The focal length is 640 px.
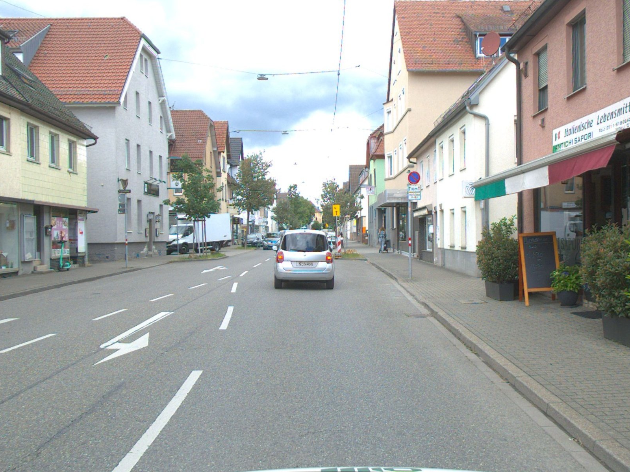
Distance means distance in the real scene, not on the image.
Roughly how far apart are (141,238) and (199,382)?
33.0 m

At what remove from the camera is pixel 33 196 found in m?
24.2

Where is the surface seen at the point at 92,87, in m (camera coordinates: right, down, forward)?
(-11.89, -7.55, 34.39)

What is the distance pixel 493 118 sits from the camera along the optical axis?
1946 cm

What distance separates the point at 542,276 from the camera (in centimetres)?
1225

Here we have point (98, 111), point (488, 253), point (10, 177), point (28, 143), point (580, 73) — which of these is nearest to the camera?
point (580, 73)

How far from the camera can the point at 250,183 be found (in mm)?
61337

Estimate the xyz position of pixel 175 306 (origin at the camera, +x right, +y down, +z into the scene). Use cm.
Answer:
(-285, 138, 1317)

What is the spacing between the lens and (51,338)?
9528mm

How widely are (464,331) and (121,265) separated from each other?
24.9 m

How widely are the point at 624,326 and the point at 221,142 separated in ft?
212

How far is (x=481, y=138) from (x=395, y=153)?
75.5 ft

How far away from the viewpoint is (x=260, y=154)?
2460 inches

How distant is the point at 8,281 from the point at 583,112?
17879 millimetres

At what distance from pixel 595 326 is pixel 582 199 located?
590 centimetres

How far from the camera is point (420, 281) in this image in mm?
19132

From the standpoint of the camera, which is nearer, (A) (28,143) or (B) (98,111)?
(A) (28,143)

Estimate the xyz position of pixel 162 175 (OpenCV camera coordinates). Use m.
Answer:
(-10.39, -3.94, 43.68)

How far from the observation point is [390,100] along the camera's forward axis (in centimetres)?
4465

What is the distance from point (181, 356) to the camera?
791cm

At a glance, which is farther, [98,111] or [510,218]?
[98,111]

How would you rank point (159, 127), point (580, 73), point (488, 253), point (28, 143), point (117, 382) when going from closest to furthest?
point (117, 382) < point (580, 73) < point (488, 253) < point (28, 143) < point (159, 127)

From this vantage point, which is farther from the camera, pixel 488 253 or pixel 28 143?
pixel 28 143
